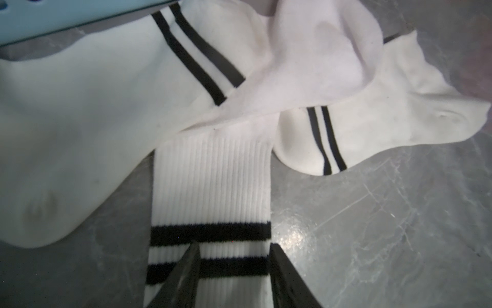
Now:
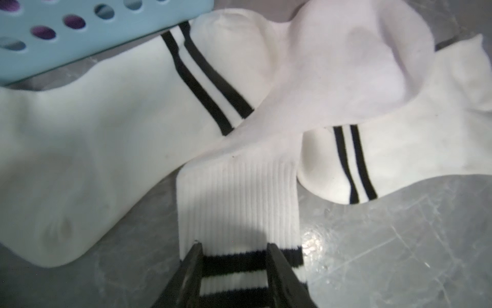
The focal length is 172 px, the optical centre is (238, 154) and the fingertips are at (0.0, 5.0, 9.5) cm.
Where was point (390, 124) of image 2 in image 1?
[353, 105]
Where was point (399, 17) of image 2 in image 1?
[355, 14]
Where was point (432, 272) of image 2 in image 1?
[396, 221]
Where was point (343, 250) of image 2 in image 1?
[327, 208]
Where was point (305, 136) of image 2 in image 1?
[282, 115]
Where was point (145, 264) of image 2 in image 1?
[146, 234]
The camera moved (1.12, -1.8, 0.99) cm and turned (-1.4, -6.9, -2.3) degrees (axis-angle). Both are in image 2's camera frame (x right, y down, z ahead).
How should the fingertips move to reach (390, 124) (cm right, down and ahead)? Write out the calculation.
In image 1: (353, 105)
Lens distortion: small
With the camera's turn undone = (353, 105) rotated by (1.4, 6.9, 2.3) degrees = (389, 101)
Disparity in y = 101 − 124 = -23 px
Pixels from centre = 101 − 154 = -53 px
Depth = (focal length × move down − pixels from centre × move ahead) ÷ disparity = (172 × (-1.8) − (-53) × 0.99) ÷ (-23) = (-309.6 − (-52.47)) ÷ (-23) = -257.13 ÷ (-23) = 11.2 cm
Right of the camera = (x − centre x) × depth ÷ focal length = (390 − 238) × 11.2 ÷ 172 = 9.9 cm
Down from the camera = (y − centre y) × depth ÷ focal length = (124 − 154) × 11.2 ÷ 172 = -2.0 cm
Offset = (right, down, depth) − fingertips = (9.9, -2.0, 11.2) − (0.0, 5.0, 9.5) = (9.9, -7.0, 1.7) cm
Would closing now pinch that exact spot? no
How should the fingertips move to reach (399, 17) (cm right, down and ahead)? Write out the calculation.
In image 1: (355, 14)
Lens distortion: small, but non-square pixels can throw off triangulation
Depth by eye ≈ 12.1 cm
Right of the camera ≈ 11.4 cm
Down from the camera ≈ -9.0 cm
Offset = (right, down, depth) − fingertips = (11.4, -9.0, 12.1) − (0.0, 5.0, 9.5) = (11.4, -14.0, 2.6) cm
Would closing now pinch that exact spot? no
